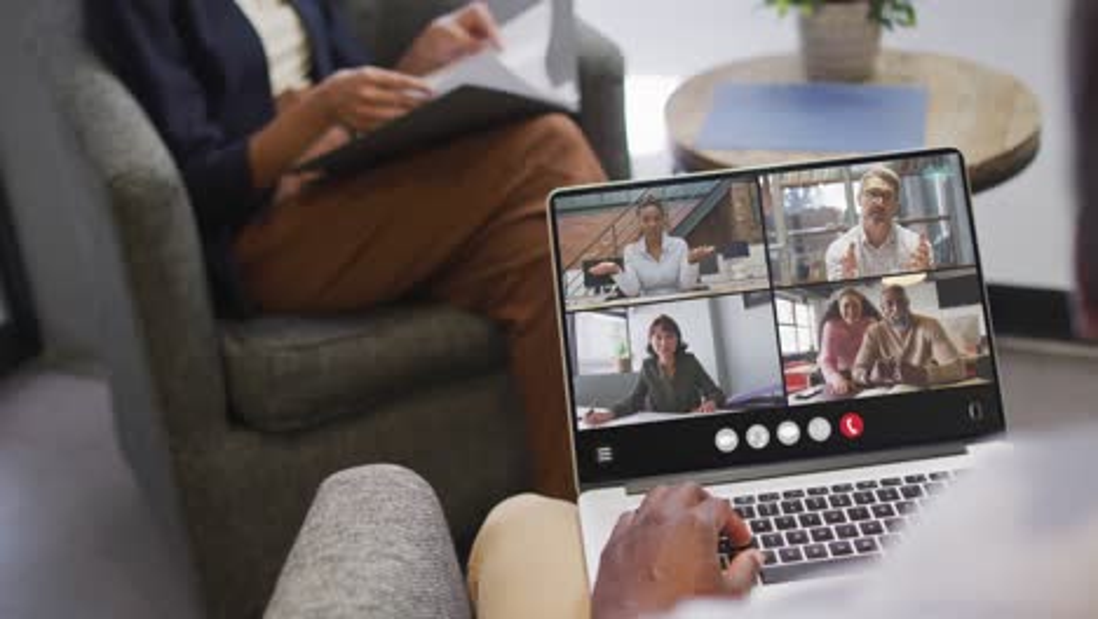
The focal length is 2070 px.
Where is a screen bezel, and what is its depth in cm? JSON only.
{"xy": [702, 430], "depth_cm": 178.2}
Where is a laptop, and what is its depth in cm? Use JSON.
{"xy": [784, 357], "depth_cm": 177.8}
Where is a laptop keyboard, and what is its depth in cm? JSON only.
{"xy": [831, 524], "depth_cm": 171.7}
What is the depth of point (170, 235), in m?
2.323
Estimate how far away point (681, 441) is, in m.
1.783
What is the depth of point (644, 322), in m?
1.788
